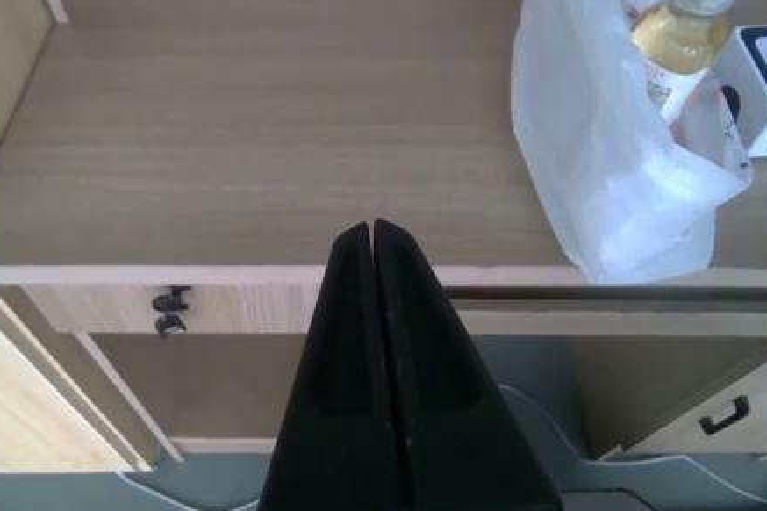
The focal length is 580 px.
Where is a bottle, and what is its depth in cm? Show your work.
Pixel: (683, 28)
Opposite edges: (647, 9), (716, 54)
Apparent size = √((716 - 647)² + (54 - 9)²) = 82 px
Real size ≈ 5.9 cm
Depth = focal length · real size / apparent size = 580 · 5.9 / 82 = 41.7 cm
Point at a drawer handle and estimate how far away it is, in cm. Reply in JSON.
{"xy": [741, 403], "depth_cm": 77.9}
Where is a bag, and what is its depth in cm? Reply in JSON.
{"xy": [632, 188], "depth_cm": 39.7}
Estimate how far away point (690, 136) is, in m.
0.526
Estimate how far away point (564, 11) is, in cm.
48.7
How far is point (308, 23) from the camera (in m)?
0.673
